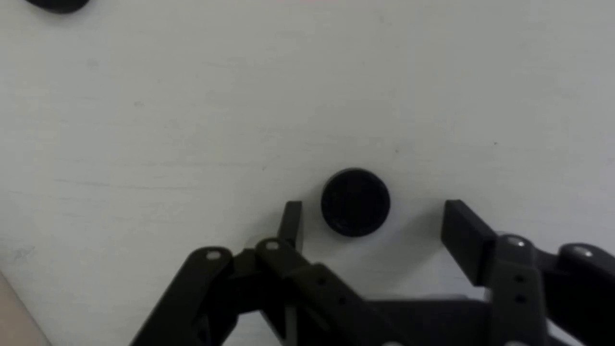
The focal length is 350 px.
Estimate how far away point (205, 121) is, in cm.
15.8
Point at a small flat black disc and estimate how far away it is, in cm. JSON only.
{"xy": [355, 202], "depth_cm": 16.2}
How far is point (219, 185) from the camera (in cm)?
16.3
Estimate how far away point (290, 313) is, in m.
0.102
